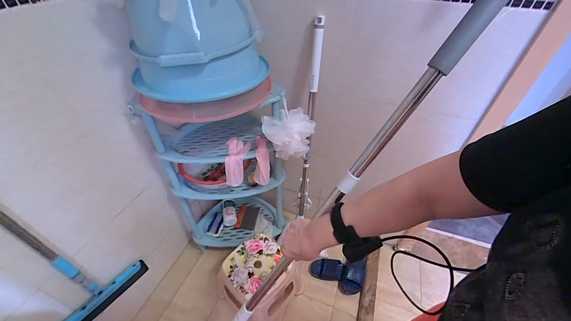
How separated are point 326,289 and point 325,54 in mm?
1002

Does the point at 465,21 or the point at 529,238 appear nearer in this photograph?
the point at 529,238

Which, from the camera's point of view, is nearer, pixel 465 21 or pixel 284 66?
pixel 465 21

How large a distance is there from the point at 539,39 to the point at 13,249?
4.493 feet

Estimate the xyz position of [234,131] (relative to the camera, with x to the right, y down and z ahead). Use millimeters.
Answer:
(-209, -120, 996)

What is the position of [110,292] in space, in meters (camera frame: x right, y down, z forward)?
(-0.608, 0.458, 0.845)

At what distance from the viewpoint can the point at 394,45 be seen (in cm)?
69.0

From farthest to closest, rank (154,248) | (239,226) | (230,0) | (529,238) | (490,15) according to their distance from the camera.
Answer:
(239,226) > (154,248) > (230,0) > (490,15) > (529,238)

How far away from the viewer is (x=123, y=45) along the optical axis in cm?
67.9

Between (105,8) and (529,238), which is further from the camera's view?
(105,8)

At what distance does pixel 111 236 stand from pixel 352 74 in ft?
3.268

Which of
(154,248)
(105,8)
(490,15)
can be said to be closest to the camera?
(490,15)

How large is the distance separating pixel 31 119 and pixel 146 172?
0.383m

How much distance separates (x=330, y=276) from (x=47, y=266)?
3.360ft

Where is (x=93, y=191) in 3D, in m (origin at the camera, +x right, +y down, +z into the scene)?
(-0.591, 0.095, 0.751)

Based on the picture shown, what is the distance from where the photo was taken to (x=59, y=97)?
59.6 cm

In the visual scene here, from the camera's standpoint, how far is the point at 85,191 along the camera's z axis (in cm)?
72.8

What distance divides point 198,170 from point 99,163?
0.373 meters

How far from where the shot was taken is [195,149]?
892mm

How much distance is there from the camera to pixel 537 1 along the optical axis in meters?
0.559

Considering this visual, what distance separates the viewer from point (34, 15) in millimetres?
504

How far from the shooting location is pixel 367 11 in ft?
2.228

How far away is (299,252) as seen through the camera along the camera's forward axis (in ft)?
1.527
